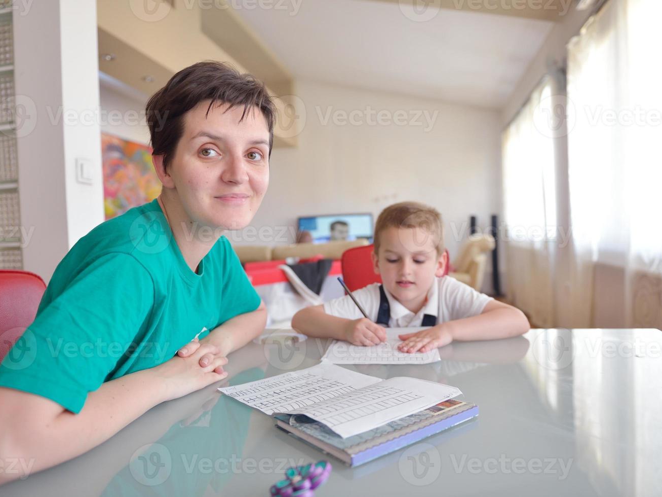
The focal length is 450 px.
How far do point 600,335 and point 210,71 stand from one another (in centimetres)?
114

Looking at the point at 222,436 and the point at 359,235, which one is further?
the point at 359,235

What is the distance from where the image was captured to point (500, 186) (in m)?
7.44

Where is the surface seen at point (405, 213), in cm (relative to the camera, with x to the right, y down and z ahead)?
(25, -12, 148)

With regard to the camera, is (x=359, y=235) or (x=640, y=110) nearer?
(x=640, y=110)

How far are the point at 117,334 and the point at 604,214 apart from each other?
3.30 meters

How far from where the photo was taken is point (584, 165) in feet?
11.1

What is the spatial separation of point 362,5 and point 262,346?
4.50 m

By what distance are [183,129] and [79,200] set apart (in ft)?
5.46

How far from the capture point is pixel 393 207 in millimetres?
1575

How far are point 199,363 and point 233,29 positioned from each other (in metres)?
5.75

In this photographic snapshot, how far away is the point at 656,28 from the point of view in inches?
90.0

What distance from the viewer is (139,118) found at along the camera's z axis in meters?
5.51

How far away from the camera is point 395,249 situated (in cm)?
146

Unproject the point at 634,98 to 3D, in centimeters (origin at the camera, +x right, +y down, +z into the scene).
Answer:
(169, -83, 253)

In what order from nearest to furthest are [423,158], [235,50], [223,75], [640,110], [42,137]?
1. [223,75]
2. [42,137]
3. [640,110]
4. [235,50]
5. [423,158]

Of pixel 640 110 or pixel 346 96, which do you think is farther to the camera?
pixel 346 96

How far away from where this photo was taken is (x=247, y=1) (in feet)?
16.1

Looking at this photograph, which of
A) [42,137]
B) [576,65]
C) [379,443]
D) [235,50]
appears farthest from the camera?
[235,50]

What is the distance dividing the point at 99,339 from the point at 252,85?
1.79ft

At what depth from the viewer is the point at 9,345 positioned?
0.80m

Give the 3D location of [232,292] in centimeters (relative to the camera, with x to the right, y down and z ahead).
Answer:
(-26, 12, 118)

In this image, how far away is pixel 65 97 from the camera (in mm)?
2042
